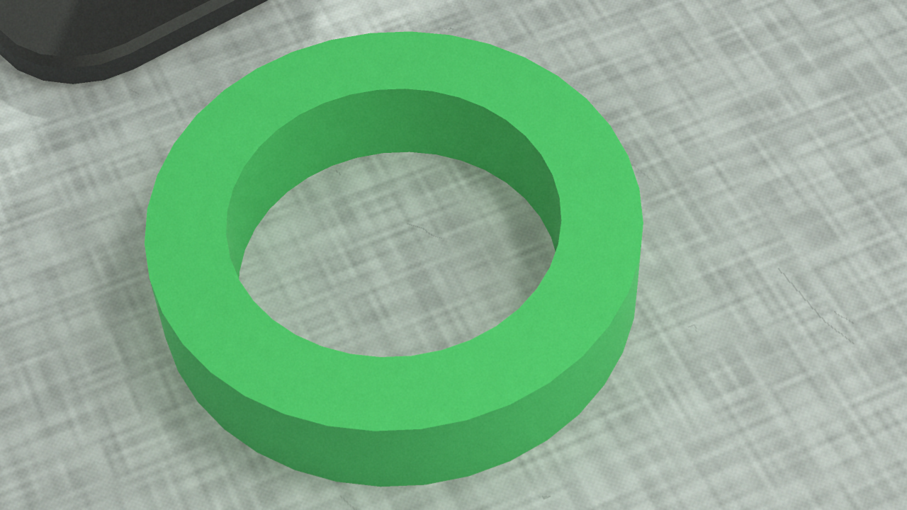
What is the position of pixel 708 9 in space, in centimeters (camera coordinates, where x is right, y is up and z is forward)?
(6.7, 6.4, 49.8)

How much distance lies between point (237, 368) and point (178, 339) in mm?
16

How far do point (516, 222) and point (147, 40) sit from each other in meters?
0.11

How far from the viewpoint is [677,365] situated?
434 mm

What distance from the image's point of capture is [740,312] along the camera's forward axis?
442 millimetres

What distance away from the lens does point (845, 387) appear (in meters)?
0.43

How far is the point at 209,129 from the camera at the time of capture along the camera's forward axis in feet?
1.47

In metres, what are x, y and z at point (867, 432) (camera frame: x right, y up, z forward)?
(0.092, -0.039, 0.422)

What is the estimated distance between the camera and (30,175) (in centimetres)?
47.1

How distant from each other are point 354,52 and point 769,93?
0.349 ft

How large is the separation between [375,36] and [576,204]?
0.07 meters

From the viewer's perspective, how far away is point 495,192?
0.46m

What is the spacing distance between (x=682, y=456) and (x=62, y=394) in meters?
0.14

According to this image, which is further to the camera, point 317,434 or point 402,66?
point 402,66

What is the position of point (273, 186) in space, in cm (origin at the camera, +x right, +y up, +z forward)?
(-4.4, 1.6, 45.9)

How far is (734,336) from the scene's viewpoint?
1.437 ft

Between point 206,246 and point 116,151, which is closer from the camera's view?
point 206,246

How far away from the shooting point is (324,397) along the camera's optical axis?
15.87 inches

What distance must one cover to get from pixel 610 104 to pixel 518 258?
53 mm

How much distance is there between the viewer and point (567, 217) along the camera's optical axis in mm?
429
